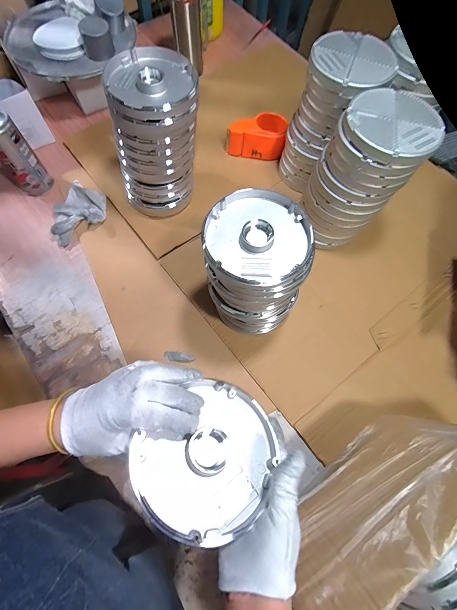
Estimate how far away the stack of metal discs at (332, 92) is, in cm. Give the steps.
Edges: (385, 42), (278, 172)
Physical size across the line of sight: about 32.6 cm
Size in the image = sqrt((385 - 278)^2 + (172 - 42)^2) = 168 px
Focal length: about 290 px
Distance = focal length * physical size / size in the image = 290 * 32.6 / 168 = 56.3 cm
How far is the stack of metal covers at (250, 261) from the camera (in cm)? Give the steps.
Edges: (255, 188), (255, 335)
Physical size across the line of sight: about 23.3 cm
Size in the image = 335 - 188 = 147 px
Distance = focal length * physical size / size in the image = 290 * 23.3 / 147 = 46.0 cm
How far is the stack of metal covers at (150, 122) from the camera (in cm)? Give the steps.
Edges: (142, 46), (177, 213)
Physical size across the line of sight: about 31.2 cm
Size in the image = sqrt((177 - 142)^2 + (213 - 46)^2) = 171 px
Distance = focal length * physical size / size in the image = 290 * 31.2 / 171 = 52.9 cm
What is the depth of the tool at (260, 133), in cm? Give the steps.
Edges: (226, 135), (286, 135)
Physical size across the line of sight: about 13.7 cm
Size in the image = 286 - 226 = 60 px
Distance = focal length * physical size / size in the image = 290 * 13.7 / 60 = 66.2 cm
